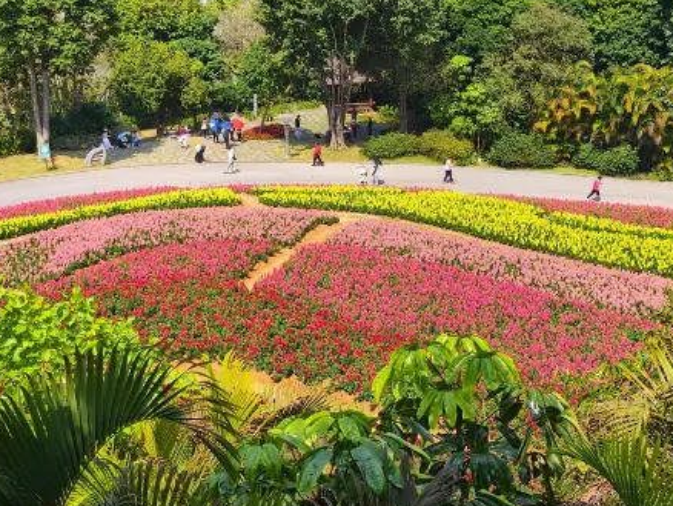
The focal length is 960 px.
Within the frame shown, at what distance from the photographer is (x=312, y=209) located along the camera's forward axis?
73.1 feet

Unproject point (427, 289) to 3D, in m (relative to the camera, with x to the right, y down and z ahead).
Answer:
(1.51, 0.61, 15.97)

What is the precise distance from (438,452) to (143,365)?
1.29m

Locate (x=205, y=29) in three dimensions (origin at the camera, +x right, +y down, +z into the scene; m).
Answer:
(-5.37, -9.13, 38.76)

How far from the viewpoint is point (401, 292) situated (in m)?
15.9

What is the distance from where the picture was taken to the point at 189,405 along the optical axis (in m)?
4.39

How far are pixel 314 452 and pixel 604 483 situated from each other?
2.02 m

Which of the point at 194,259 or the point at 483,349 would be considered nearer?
the point at 483,349

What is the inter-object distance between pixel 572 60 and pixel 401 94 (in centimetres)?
564

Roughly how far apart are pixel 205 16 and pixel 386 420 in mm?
36918

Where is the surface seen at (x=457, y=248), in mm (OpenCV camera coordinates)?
(2302, -91, 18512)

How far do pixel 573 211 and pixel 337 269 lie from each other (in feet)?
24.9

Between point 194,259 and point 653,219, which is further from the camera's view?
point 653,219

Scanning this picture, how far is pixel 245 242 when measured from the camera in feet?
60.9

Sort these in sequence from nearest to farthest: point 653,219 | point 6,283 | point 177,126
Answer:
point 6,283 < point 653,219 < point 177,126

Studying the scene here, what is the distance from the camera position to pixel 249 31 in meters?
42.8

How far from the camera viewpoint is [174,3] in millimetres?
38344

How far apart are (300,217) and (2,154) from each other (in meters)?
14.4

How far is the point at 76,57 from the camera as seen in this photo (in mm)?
28034

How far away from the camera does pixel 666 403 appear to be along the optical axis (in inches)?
230

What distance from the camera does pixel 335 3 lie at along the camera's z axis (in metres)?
29.2

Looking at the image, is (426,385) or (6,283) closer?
(426,385)

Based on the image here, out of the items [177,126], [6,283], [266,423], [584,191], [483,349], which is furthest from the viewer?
[177,126]
